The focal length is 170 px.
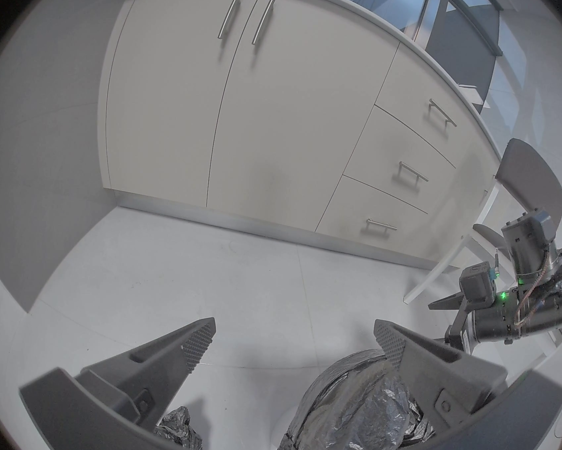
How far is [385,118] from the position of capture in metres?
0.394

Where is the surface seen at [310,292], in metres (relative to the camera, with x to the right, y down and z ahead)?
(0.093, 0.213, 0.514)

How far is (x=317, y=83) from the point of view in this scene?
0.355m

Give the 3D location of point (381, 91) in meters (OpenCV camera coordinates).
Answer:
(0.265, -0.369, 0.353)

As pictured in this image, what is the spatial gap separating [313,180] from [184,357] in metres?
0.502

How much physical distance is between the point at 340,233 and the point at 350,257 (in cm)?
20.0

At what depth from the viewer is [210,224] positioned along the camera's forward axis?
2.101 feet

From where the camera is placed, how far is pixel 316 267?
2.027 feet

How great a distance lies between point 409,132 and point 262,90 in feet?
1.440

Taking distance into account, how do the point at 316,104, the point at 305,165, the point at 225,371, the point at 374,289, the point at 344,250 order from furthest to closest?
the point at 344,250 → the point at 374,289 → the point at 305,165 → the point at 316,104 → the point at 225,371

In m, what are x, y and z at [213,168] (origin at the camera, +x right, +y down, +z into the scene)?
(-0.194, -0.163, 0.464)

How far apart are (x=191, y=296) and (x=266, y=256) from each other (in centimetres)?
28.0

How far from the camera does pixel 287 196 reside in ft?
1.735

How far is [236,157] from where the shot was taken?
17.87 inches

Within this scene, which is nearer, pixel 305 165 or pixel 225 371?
pixel 225 371

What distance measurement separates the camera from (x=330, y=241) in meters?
0.692

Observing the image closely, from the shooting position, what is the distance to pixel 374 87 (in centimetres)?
35.0

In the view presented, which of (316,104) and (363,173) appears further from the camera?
(363,173)

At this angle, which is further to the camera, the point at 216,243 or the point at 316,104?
the point at 216,243

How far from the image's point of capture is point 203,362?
0.272 metres

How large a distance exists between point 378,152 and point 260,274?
1.703 ft

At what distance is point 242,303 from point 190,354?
1.262 ft

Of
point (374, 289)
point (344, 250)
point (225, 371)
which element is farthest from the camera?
point (344, 250)
